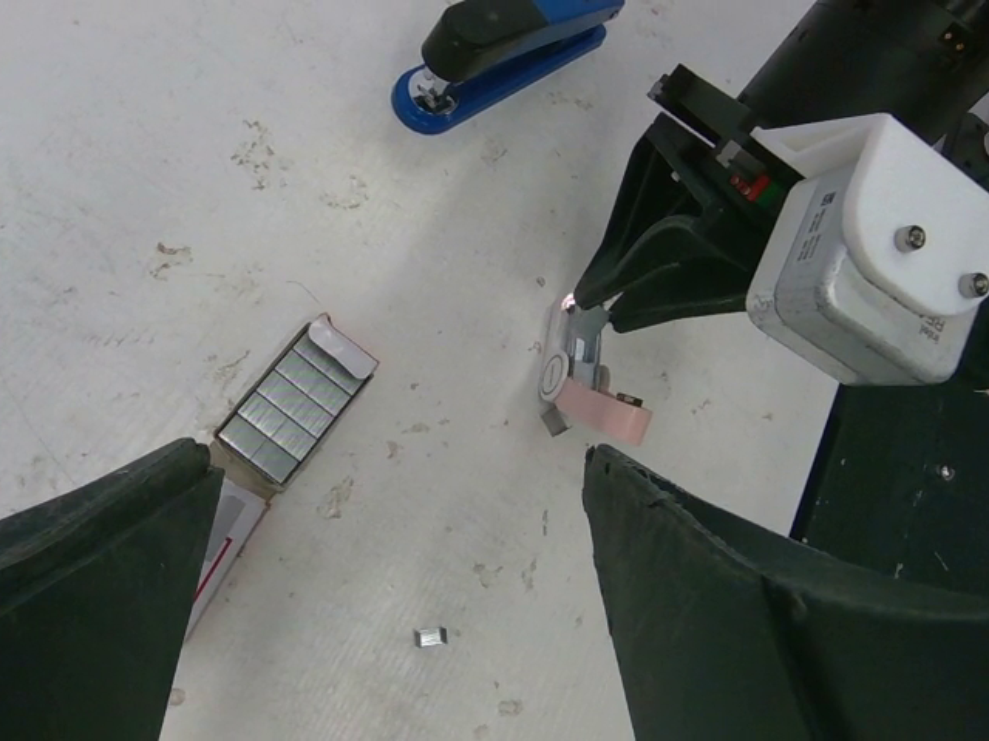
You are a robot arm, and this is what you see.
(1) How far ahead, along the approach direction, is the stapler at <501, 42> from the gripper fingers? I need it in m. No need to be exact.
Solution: 0.24
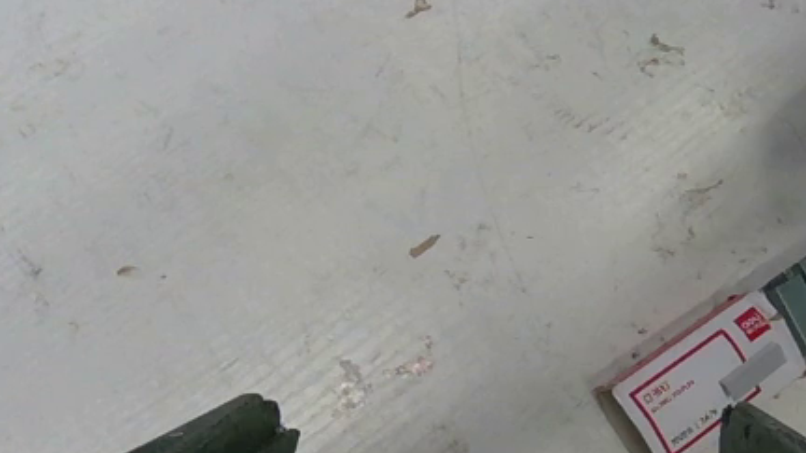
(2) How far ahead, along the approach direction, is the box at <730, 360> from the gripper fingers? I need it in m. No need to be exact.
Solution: 0.09
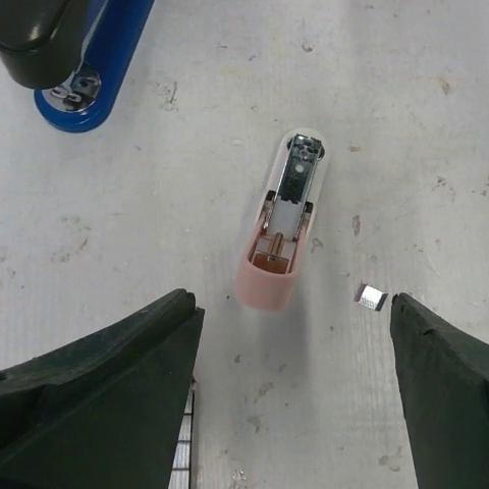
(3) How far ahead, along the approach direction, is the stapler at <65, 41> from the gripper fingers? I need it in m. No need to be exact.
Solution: 0.10
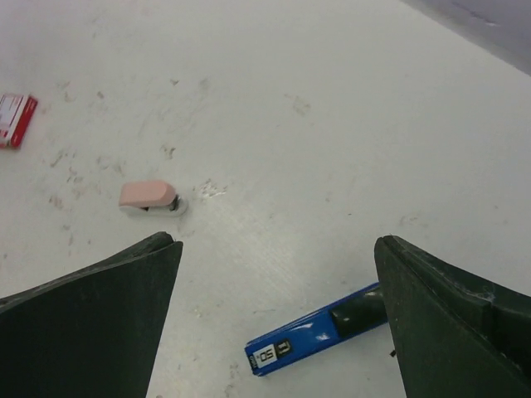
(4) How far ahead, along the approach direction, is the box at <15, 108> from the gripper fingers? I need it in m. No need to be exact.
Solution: 0.27
